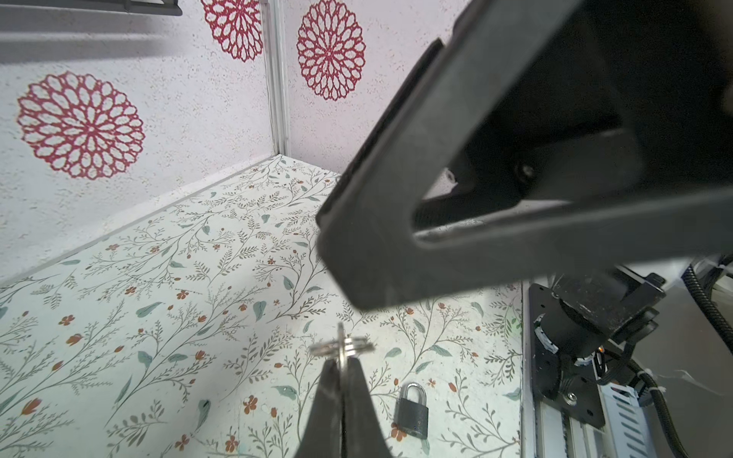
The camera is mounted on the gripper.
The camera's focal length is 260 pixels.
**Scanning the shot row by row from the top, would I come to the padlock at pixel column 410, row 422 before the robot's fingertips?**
no

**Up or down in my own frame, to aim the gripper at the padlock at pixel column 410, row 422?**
down

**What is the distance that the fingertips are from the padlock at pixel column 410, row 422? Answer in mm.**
~251 millimetres

